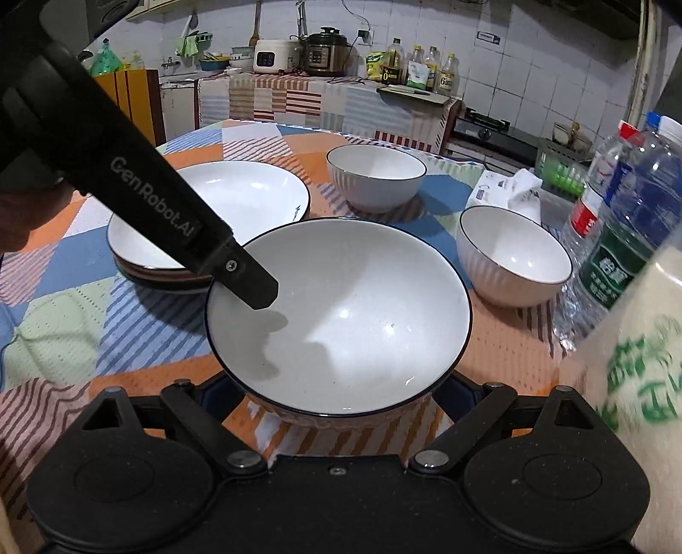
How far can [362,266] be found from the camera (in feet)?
0.571

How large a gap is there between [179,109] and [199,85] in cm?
24.0

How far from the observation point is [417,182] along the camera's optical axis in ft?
1.079

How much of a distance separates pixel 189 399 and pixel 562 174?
50.9 centimetres

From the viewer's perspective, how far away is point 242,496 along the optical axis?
0.153ft

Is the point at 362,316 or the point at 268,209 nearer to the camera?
the point at 362,316

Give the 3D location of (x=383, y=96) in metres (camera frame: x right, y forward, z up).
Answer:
(0.194, 1.114, 0.820)

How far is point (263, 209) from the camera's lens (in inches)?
12.71

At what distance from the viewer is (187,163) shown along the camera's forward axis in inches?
18.63

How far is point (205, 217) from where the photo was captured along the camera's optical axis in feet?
0.301

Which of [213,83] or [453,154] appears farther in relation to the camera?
[213,83]

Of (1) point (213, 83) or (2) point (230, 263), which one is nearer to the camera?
(2) point (230, 263)

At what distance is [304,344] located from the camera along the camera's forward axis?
15.8 cm

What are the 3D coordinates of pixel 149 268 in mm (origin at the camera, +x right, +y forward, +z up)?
(-138, 206, 20)

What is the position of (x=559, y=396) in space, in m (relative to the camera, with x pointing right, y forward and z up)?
(0.067, 0.075, -0.030)

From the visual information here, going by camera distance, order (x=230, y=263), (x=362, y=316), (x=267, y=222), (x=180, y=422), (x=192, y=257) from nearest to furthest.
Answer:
(x=180, y=422)
(x=192, y=257)
(x=230, y=263)
(x=362, y=316)
(x=267, y=222)

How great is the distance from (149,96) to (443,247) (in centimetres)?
79.3

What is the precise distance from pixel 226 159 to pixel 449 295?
1.575 ft

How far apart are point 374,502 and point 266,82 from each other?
64.38 inches

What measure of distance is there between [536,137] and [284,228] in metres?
1.668

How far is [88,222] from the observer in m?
0.335

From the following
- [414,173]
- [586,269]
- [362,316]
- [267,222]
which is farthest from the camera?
[414,173]

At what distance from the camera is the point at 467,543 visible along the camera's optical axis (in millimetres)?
35
